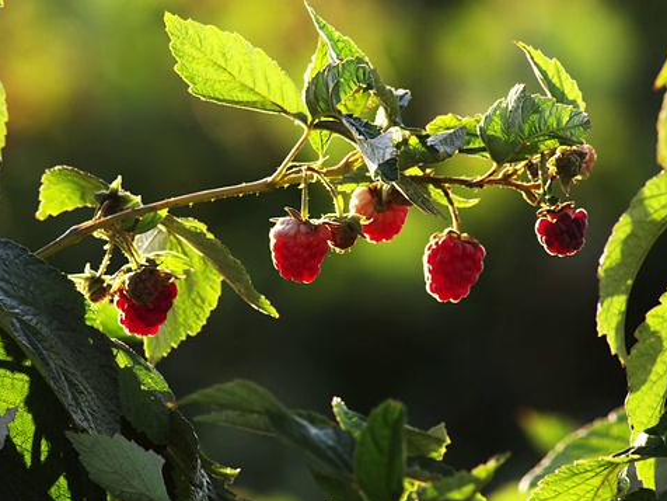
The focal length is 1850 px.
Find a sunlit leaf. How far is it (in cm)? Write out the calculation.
Location: (230, 69)
Opposite edges: (167, 32), (304, 112)
Size in pixels = √((304 − 167)² + (112 − 32)²) = 159 px
Physical size ≈ 4.9 cm
Distance from the camera = focal length × physical size / size in pixels = 1850 × 4.9 / 159 = 57.0 cm
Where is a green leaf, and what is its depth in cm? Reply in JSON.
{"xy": [28, 310], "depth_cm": 50.1}
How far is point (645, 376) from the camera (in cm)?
55.1
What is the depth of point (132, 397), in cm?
51.3
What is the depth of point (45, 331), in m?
0.50
